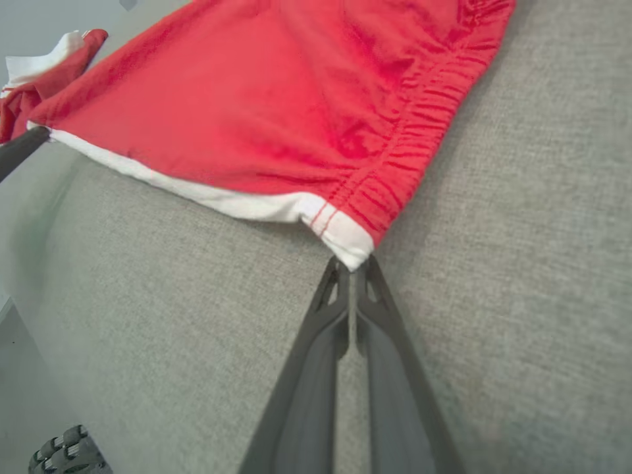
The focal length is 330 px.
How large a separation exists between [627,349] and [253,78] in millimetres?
185

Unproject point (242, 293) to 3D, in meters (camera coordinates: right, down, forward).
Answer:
(-0.029, 0.023, 0.133)

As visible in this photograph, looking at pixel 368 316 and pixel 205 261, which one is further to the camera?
pixel 205 261

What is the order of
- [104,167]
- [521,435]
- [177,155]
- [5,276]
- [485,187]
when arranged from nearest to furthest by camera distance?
[521,435], [485,187], [177,155], [104,167], [5,276]

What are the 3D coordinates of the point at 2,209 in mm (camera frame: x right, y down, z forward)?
(-348, -30, 373)

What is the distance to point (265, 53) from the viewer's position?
0.180 m

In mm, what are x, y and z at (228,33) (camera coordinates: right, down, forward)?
(-56, -130, 210)

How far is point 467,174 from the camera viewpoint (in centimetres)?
10.3

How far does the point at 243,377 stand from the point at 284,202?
66mm

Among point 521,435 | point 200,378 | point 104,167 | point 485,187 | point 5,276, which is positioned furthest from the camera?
point 5,276

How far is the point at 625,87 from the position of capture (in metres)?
0.090

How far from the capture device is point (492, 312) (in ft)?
0.283

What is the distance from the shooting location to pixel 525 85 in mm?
105

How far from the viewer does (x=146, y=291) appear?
6.52 inches

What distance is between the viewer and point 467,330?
3.46 inches

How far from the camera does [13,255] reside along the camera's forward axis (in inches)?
11.75

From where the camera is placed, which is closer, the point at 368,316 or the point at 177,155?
the point at 368,316

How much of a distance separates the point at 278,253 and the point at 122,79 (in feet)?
0.712

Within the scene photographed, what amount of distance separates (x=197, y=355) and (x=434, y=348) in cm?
9.5

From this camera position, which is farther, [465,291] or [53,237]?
[53,237]

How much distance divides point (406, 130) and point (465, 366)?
8.0 centimetres

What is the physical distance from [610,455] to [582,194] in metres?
0.065

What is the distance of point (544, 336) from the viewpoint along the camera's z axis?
0.078m
